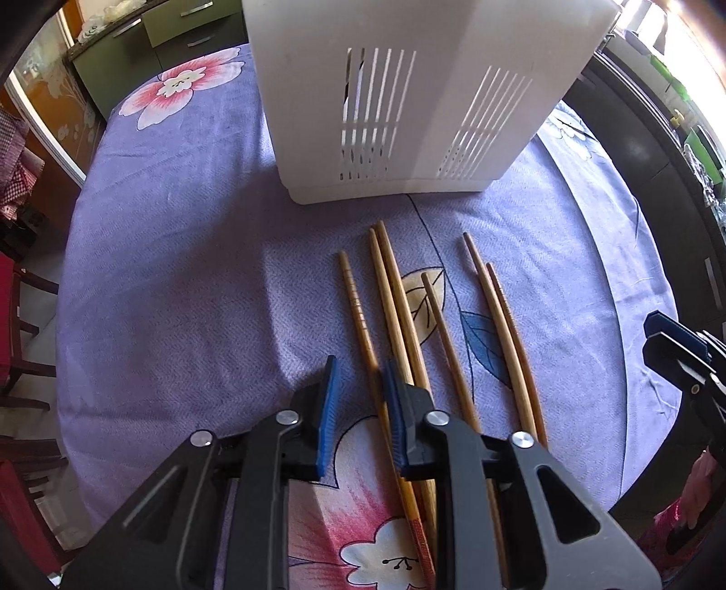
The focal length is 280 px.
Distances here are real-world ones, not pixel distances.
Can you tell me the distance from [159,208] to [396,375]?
0.590 ft

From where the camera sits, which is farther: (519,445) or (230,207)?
(230,207)

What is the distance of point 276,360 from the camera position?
12.6cm

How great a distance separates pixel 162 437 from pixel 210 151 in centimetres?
18.9

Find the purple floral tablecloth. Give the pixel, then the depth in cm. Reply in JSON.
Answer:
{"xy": [182, 282], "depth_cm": 13.4}

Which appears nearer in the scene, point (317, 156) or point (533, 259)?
point (317, 156)

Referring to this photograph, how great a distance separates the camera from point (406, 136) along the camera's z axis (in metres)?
0.109

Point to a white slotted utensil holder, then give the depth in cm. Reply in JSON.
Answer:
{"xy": [409, 91], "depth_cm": 8.3}

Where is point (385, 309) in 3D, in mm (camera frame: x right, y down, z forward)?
(12, 6, 137)

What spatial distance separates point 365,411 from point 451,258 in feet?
0.311

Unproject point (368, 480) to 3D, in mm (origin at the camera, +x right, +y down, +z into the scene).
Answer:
(4, 89, 114)

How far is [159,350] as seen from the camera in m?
0.121

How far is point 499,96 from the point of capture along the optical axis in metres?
0.084

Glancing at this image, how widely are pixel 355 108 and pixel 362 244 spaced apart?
0.073 meters

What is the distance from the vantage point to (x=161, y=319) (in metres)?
0.126

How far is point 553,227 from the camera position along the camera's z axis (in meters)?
0.169

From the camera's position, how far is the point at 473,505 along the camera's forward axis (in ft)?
0.147

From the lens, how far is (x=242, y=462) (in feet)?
0.208

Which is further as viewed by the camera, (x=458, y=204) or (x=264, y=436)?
(x=458, y=204)
